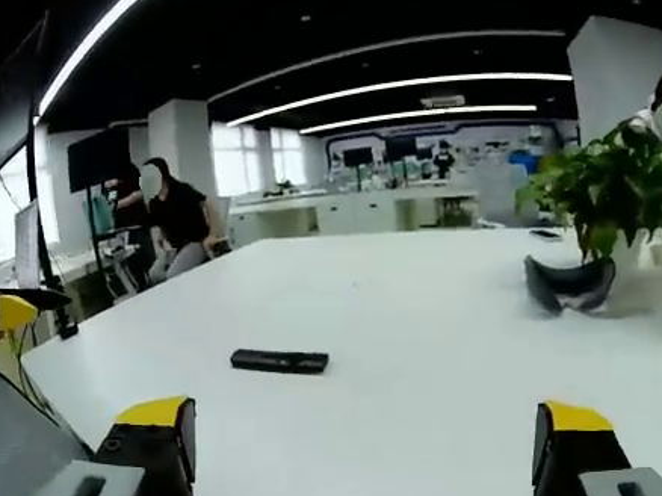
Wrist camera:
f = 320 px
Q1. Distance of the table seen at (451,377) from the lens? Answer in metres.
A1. Measured from the camera, the table seen at (451,377) is 0.349 m away.

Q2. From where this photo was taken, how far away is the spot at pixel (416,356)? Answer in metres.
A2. The depth of the spot at pixel (416,356) is 0.412 m.

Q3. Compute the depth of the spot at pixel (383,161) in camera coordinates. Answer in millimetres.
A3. From the viewpoint of this photo, the spot at pixel (383,161) is 4539 mm away.

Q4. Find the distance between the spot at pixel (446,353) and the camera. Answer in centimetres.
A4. The spot at pixel (446,353) sits 40.3 cm from the camera.

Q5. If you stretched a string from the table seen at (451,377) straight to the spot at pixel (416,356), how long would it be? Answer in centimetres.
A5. The direct distance between the table seen at (451,377) and the spot at pixel (416,356) works out to 7.0 cm.

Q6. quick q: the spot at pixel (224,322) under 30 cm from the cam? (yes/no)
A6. no

